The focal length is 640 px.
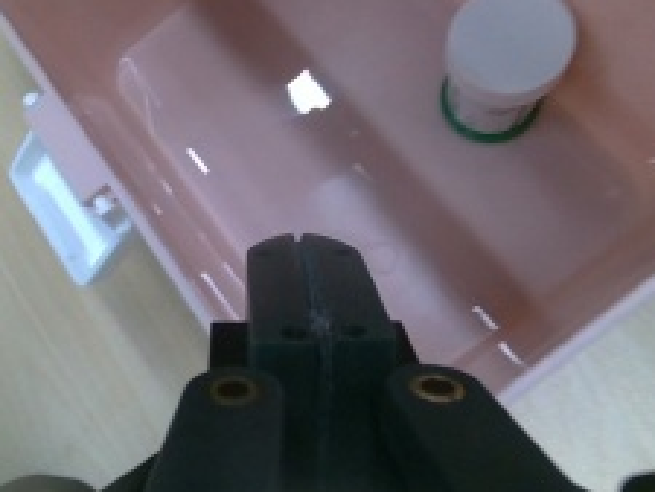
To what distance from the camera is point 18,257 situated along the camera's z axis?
283 mm

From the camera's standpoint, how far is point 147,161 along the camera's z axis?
28.2 cm

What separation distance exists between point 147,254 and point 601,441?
0.196 metres

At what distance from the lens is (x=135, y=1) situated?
272mm

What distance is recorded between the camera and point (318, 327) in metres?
0.086

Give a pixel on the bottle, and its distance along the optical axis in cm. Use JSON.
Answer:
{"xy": [505, 56], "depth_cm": 21.9}

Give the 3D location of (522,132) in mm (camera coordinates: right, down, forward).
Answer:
(78, -46, 270)

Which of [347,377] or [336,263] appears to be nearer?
[347,377]

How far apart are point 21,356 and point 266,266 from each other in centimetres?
21.3

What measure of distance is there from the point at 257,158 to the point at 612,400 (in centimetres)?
16.9

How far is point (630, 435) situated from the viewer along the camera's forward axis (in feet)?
0.813

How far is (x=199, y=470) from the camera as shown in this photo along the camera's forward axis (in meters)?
0.060

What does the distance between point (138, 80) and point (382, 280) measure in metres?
0.147

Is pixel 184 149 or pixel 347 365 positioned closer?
pixel 347 365

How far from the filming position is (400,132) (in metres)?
0.276

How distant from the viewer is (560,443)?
0.249 metres

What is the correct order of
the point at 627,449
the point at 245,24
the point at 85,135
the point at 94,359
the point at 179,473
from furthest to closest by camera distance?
the point at 245,24 → the point at 94,359 → the point at 627,449 → the point at 85,135 → the point at 179,473

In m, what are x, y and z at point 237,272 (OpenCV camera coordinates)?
(-0.040, 0.011, 0.272)
